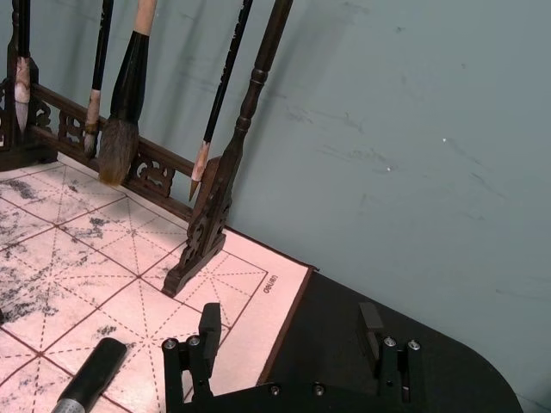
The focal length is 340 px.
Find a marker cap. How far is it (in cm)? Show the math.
Position in the image: (90, 379)
Endpoints: (82, 365), (108, 384)
Size in the image = sqrt((108 - 82)^2 + (384 - 365)^2) = 32 px
Actual size: about 2.0 cm
Distance = focal length * actual size / size in the image = 340 * 2.0 / 32 = 21.2 cm
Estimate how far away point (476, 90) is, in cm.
32.7
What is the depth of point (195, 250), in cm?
32.2
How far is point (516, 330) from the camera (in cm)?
39.9
